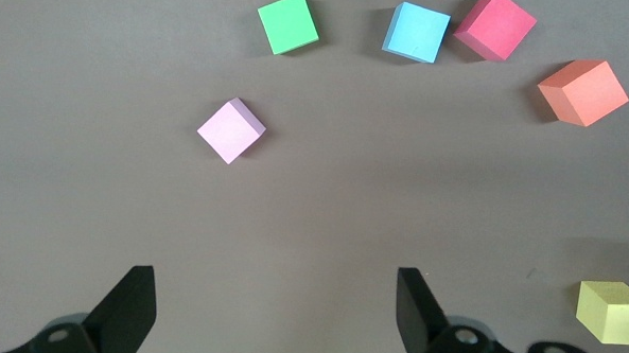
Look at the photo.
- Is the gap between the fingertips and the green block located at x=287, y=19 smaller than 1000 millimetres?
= Yes.
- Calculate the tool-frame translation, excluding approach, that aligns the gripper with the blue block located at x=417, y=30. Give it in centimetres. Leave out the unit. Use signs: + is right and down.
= [15.3, -16.2]
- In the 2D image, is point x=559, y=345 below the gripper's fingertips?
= Yes.
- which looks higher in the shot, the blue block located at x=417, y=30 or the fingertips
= The blue block located at x=417, y=30.
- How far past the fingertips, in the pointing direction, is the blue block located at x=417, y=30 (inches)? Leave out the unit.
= 14.1
